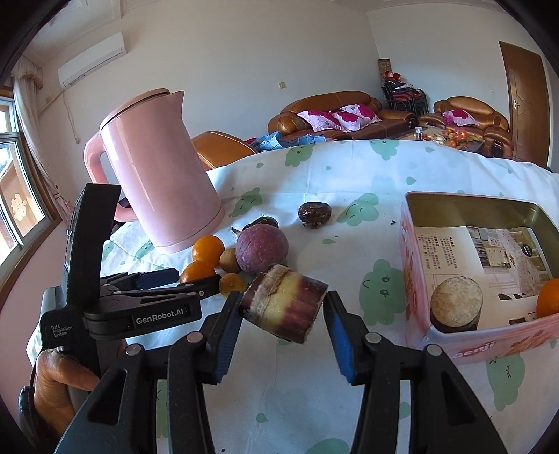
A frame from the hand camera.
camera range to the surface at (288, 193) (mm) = 314
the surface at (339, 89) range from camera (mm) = 2687
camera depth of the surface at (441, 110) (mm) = 2268
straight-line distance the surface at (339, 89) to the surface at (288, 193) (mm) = 3433
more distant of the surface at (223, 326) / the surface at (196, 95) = surface at (196, 95)
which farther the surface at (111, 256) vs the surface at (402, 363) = surface at (111, 256)
